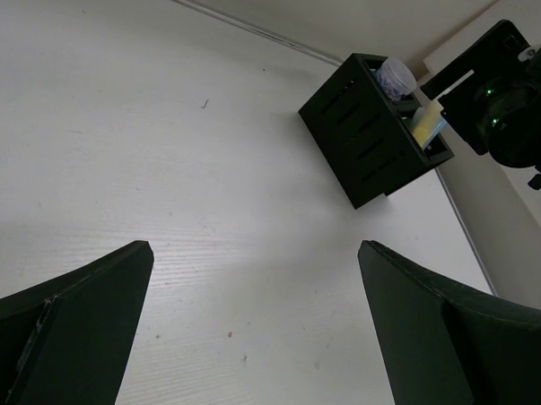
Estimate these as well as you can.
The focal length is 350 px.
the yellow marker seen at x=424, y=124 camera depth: 0.487 meters
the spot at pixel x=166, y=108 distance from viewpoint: 0.423 meters
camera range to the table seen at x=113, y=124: 0.373 meters
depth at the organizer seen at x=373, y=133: 0.488 meters
